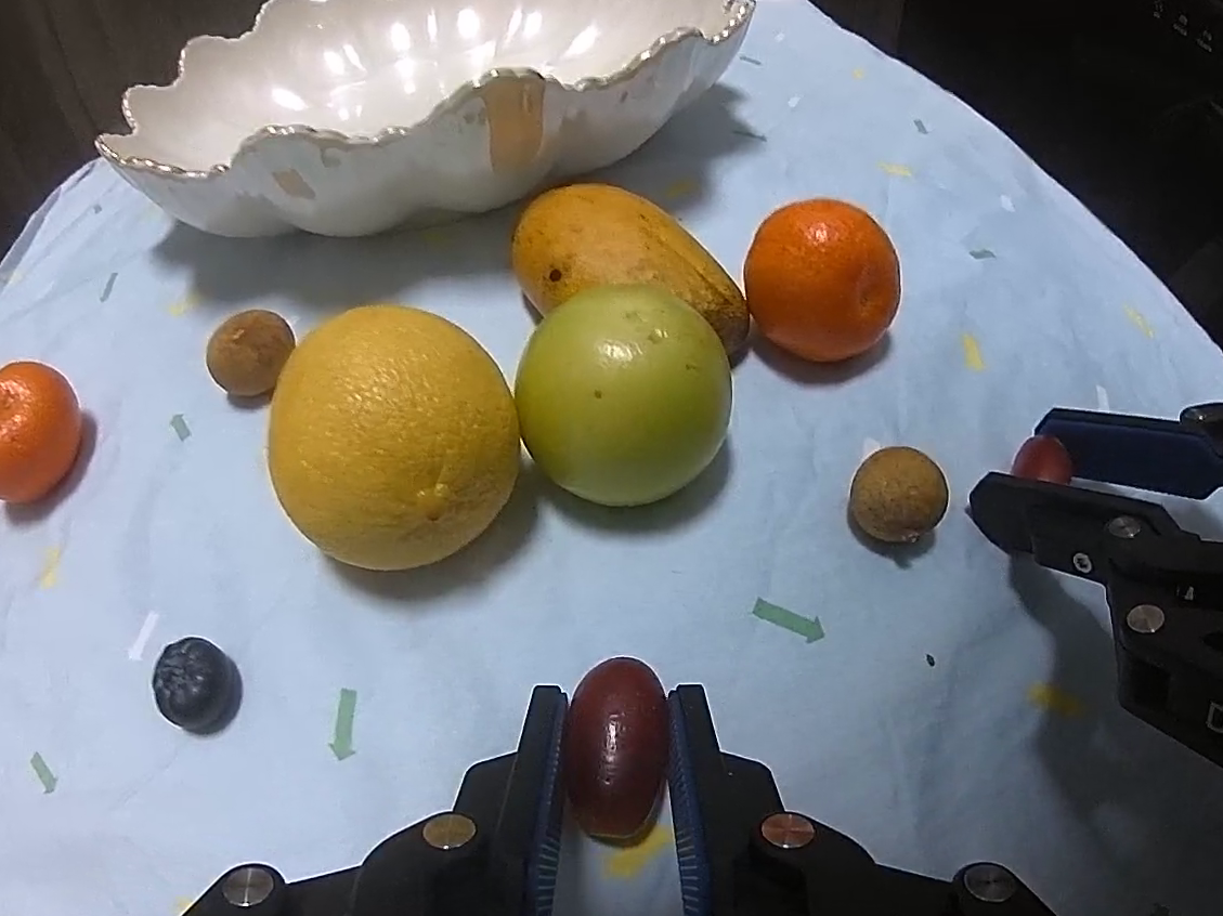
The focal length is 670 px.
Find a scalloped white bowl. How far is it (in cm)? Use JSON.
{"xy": [489, 77], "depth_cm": 14.0}
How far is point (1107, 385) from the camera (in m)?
0.173
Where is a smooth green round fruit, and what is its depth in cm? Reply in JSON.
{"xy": [621, 375], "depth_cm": 12.4}
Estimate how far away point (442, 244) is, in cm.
21.1
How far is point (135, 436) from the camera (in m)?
0.171
